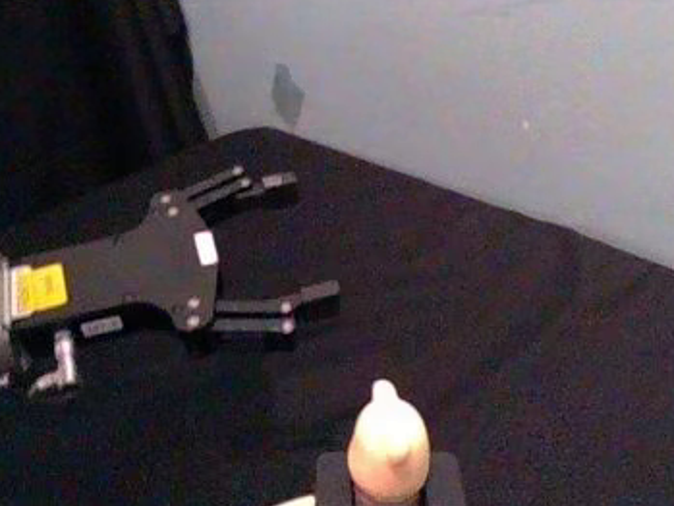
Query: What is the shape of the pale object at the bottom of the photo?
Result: Rounded, with a narrow tip on top
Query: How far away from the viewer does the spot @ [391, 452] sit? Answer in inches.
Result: Roughly 5.5 in
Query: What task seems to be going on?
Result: A gripper handling a pale rounded object
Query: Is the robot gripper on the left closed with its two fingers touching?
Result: No, they are apart
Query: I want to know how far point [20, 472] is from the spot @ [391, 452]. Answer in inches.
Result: Roughly 15.2 in
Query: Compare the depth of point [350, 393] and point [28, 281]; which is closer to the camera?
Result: Point [28, 281]
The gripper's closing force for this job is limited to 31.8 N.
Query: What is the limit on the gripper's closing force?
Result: 31.8 N
